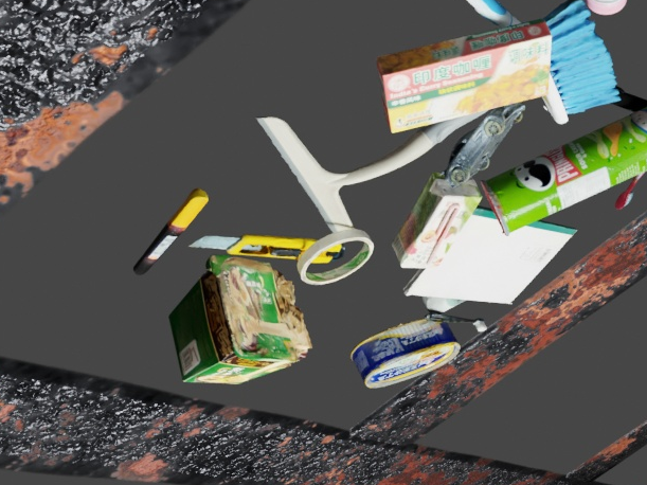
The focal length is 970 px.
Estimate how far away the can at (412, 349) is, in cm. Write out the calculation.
Edges: (357, 371), (453, 334)
True size ~ 14.0 cm
Apparent size = sqrt((453 - 357)**2 + (371 - 334)**2) = 103 px
Depth = focal length * true size / apparent size = 970 * 14.0 / 103 = 131.8 cm
